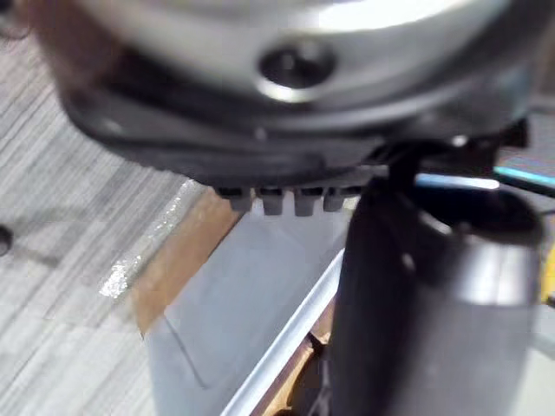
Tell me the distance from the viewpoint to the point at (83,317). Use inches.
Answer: 30 inches from the camera.
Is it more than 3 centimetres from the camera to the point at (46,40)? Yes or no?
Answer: yes
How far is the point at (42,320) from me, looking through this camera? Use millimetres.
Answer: Its depth is about 706 millimetres.
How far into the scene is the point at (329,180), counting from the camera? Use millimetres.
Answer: Estimated at 74 millimetres.
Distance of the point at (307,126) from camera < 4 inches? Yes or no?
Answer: yes
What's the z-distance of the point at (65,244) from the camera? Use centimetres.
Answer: The camera is 68 centimetres from the point at (65,244).
